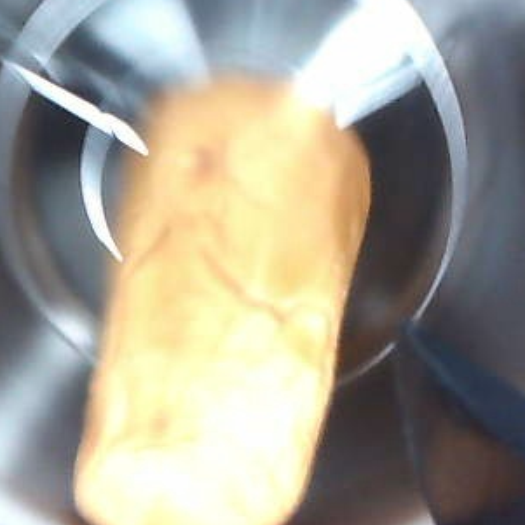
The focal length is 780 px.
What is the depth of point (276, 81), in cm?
15.4
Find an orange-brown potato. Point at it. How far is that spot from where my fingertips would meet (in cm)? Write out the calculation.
Where the fingertips would meet: pixel (182, 353), depth ≈ 12.3 cm
Orange-brown potato: pixel (224, 327), depth ≈ 14.2 cm
Forward = object depth - fingertip depth = 14.2 - 12.3 = 1.9 cm
Right of the fingertips ≈ 0.8 cm
Down from the fingertips ≈ 0.0 cm
Total distance = sqrt(forward^2 + right^2 + down^2) = sqrt(1.9^2 + 0.8^2 + 0.0^2) = 2.1 cm
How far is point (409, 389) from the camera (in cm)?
11.5
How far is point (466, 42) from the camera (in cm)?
17.9
